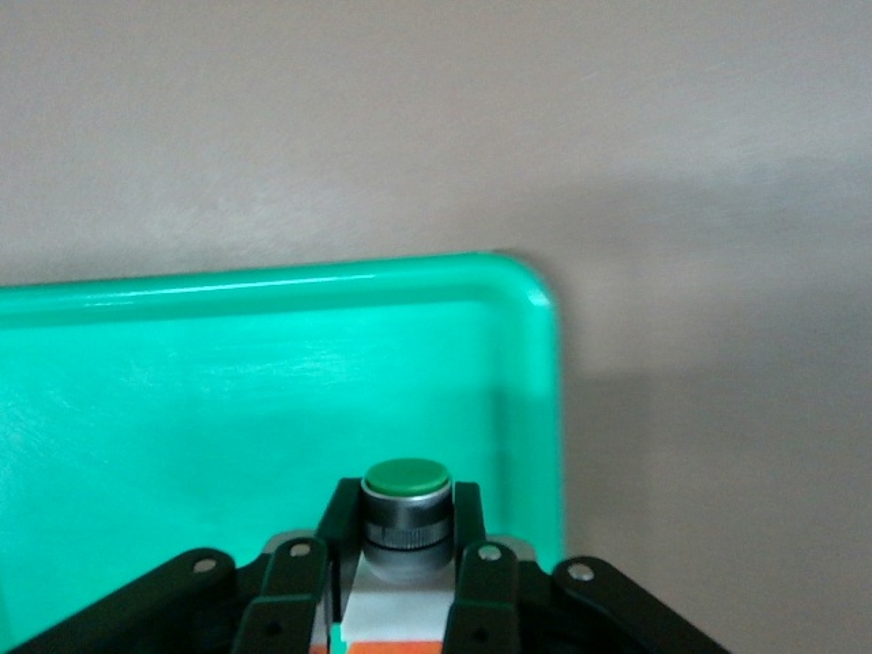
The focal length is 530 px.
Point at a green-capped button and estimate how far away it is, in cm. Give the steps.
Pixel: (398, 477)
Edge pixels: (365, 477), (448, 477)
Span in pixels = 448 - 365 = 83 px
Actual span: about 2.2 cm
Distance = focal length * actual span / span in pixels = 530 * 2.2 / 83 = 14.0 cm
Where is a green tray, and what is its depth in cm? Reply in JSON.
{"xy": [188, 412], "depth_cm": 24.9}
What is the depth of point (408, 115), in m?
0.217
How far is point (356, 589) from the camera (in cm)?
13.4
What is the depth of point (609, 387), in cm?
23.3
